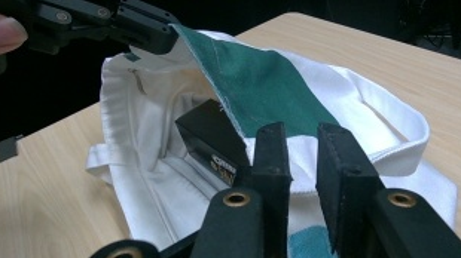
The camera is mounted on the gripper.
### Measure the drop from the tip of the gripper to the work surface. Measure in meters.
About 0.175 m

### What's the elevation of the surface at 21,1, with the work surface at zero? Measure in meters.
About 0.211 m

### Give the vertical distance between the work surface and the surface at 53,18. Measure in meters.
About 0.200 m

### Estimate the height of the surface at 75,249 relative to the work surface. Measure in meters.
About 0.000 m

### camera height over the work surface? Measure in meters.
About 0.254 m

